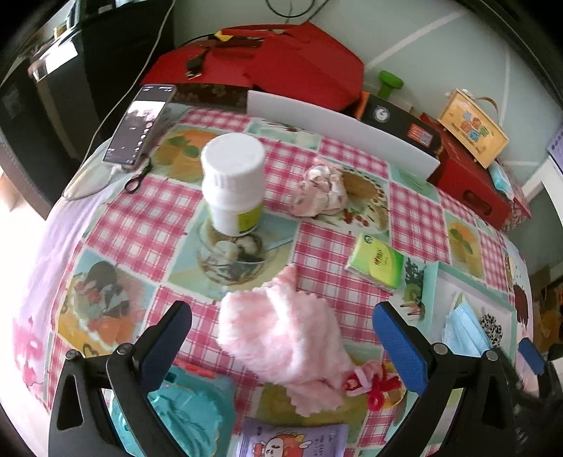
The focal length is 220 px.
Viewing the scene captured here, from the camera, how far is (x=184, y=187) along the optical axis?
249 mm

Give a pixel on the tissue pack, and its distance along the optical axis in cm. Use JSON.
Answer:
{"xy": [374, 262], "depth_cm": 21.5}

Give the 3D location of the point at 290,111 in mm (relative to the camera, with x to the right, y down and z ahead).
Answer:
(19, -242, 350)

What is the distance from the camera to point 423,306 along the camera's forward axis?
21.1 centimetres

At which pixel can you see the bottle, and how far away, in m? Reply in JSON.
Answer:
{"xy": [233, 183], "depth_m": 0.151}

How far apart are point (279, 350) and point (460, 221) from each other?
0.395 m

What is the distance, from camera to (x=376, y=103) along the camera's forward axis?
0.970ft

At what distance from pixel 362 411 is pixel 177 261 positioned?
251 mm

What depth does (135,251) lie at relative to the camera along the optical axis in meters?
0.201

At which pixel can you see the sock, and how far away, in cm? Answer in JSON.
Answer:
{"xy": [285, 338], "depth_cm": 15.0}

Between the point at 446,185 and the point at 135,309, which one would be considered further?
the point at 446,185

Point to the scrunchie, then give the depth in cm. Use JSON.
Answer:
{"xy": [322, 192], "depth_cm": 23.7}

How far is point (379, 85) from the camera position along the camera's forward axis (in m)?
0.463

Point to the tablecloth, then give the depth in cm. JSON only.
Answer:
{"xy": [147, 214], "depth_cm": 22.3}

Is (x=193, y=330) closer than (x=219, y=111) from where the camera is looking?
Yes

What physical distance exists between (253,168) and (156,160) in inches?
8.12

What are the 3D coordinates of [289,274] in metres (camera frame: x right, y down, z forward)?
(0.008, 0.031, 0.205)

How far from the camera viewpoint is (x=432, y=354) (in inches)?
2.35

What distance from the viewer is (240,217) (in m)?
0.190

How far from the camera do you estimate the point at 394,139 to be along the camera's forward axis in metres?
0.331

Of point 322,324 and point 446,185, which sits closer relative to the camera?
point 322,324

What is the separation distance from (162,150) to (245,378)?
0.317m
